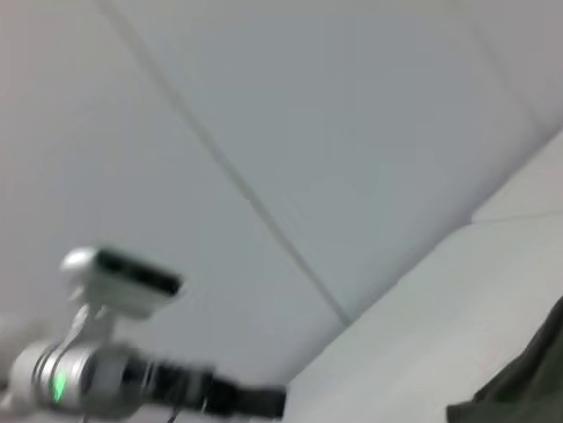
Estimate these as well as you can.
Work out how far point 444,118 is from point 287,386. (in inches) Approx. 16.4 inches
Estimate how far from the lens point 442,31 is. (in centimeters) Approx. 96.8 centimeters
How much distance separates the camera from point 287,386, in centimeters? Approx. 86.1 centimeters
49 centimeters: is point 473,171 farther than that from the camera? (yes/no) Yes
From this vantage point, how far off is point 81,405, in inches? Approx. 20.2 inches
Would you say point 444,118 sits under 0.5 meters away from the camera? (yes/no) No
